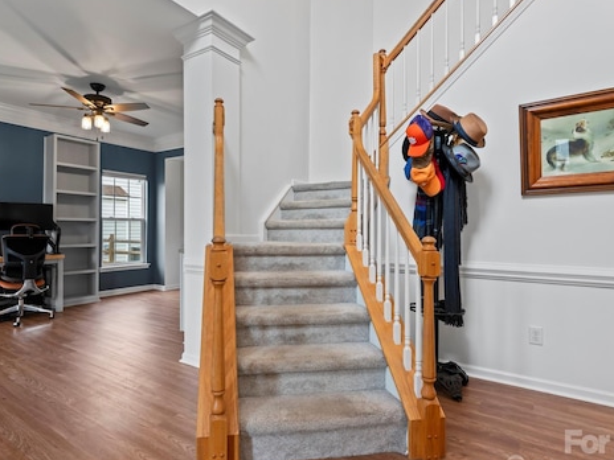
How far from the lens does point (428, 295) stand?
1859 millimetres

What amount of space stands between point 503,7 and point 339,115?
1.77 metres

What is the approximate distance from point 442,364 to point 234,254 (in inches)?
65.6

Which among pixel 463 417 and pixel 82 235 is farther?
pixel 82 235

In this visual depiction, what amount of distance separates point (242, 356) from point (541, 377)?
6.76 feet

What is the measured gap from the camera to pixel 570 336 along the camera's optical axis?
8.55 ft

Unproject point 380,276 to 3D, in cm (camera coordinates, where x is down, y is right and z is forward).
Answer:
(29, 44, 234)

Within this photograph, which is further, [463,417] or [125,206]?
[125,206]

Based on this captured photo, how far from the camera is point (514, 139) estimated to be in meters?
2.79

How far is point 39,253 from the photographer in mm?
4160

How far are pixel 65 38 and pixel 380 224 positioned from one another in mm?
3150

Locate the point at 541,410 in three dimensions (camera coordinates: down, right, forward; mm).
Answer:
(1078, 1390, 2379)

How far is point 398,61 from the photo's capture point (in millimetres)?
3980

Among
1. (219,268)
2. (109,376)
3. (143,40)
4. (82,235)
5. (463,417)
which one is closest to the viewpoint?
(219,268)

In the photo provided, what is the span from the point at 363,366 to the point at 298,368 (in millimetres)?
363

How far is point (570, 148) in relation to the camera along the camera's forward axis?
2.61 meters

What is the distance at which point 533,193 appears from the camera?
106 inches

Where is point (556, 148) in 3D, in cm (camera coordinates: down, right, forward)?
(-55, 165, 265)

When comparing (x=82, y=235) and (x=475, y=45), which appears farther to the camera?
(x=82, y=235)

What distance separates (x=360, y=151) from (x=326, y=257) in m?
0.79

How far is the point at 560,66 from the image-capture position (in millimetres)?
2625

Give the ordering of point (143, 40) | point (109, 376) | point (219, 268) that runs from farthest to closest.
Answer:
point (143, 40)
point (109, 376)
point (219, 268)

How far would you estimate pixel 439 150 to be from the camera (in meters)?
2.49
